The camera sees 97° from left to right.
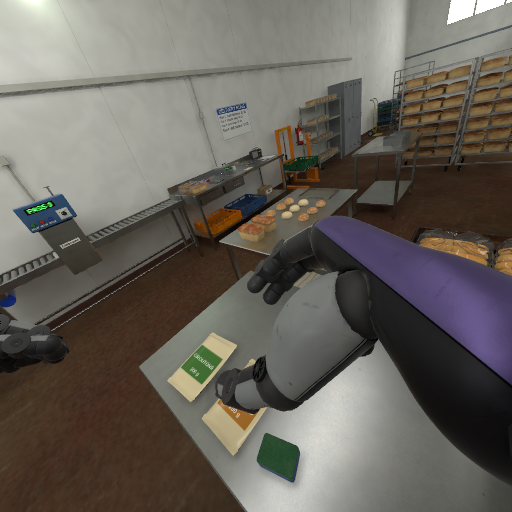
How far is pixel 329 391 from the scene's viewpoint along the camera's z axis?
0.673 metres

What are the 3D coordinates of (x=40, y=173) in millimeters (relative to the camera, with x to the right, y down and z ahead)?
(-2296, -879, 2376)

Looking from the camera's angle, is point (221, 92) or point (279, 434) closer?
point (279, 434)

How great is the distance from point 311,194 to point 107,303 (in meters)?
2.888

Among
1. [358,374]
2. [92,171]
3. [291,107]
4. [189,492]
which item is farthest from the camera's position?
[291,107]

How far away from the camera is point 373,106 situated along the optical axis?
28.041ft

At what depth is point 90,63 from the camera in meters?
2.482

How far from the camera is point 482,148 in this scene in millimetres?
3730

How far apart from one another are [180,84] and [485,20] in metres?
12.457

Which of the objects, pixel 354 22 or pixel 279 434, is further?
pixel 354 22

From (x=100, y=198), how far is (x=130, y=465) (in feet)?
9.002

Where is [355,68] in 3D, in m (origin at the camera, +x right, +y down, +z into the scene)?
(3.079, -5.802, 6.899)

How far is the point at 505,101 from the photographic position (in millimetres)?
3285

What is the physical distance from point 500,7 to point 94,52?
1347.8cm

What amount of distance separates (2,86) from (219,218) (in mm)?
2725

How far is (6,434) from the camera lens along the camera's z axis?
1737mm

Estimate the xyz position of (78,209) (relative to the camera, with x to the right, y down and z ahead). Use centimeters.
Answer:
(-212.8, -55.7, 267.3)

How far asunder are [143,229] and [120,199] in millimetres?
496

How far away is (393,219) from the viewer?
306.7 centimetres

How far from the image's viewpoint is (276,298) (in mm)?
324

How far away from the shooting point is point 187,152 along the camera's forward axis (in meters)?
3.516

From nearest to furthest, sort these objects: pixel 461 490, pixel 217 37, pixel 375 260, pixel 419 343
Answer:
pixel 419 343
pixel 375 260
pixel 461 490
pixel 217 37

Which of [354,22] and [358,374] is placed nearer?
[358,374]
